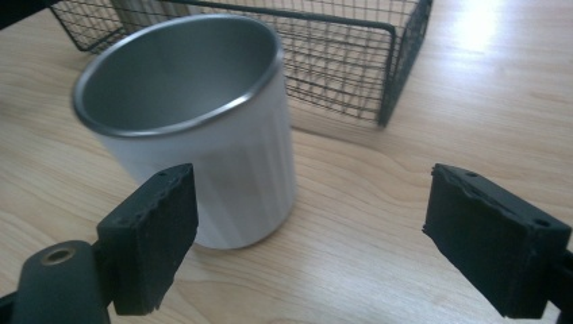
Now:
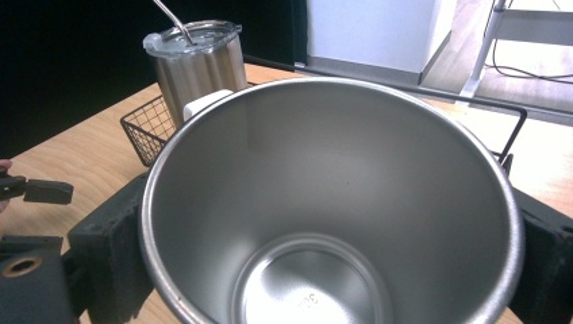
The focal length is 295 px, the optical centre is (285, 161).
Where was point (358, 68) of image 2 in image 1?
out of view
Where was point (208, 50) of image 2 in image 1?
out of view
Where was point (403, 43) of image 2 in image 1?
out of view
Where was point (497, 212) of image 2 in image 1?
on the gripper
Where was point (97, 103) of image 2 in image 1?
hidden
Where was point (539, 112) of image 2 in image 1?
hidden
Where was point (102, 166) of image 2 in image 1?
[31, 60]
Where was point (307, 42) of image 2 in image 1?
out of view
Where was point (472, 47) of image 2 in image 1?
out of view
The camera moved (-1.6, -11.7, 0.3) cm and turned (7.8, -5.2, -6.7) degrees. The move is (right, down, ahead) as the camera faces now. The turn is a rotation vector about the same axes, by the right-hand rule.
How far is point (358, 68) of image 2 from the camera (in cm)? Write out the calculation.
Same point in image 1: out of view, so can't triangulate
Depth by eye: about 197.2 cm
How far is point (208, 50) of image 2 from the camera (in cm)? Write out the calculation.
Same point in image 1: out of view, so can't triangulate
Depth by eye: about 25.5 cm
